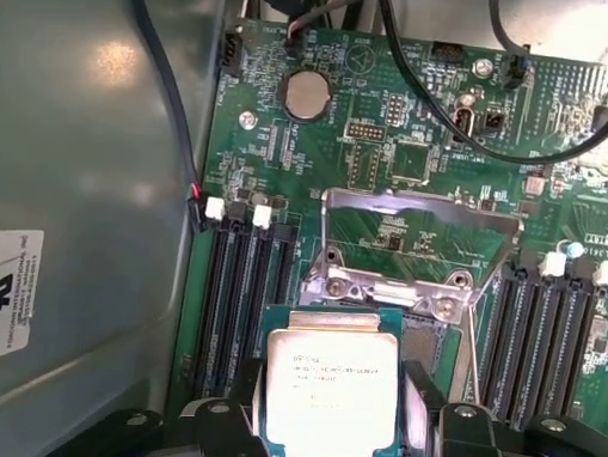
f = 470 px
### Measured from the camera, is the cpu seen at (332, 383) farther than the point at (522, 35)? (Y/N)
N

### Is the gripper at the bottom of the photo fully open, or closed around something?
Closed around something

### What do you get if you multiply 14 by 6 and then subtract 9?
75

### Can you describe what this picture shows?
A black gripper holds a square computer processor in front of a green circuit board with an open metal socket frame, black memory slots and a few black cables.

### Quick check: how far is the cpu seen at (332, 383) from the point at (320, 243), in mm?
80 mm

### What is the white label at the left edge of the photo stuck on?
The white label is on the grey metal surface beside the green board.

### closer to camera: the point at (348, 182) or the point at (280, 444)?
The point at (280, 444)

